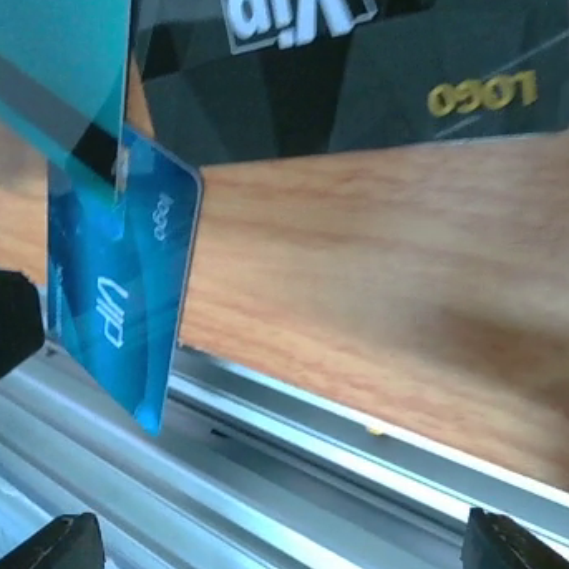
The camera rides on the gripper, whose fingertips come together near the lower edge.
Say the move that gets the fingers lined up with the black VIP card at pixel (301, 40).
right 0.1 inches / up 2.6 inches
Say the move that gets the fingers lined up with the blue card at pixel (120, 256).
left 1.6 inches / up 0.6 inches
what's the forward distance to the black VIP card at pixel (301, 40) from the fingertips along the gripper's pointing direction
about 1.7 inches
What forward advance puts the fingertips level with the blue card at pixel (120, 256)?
about 3.2 inches
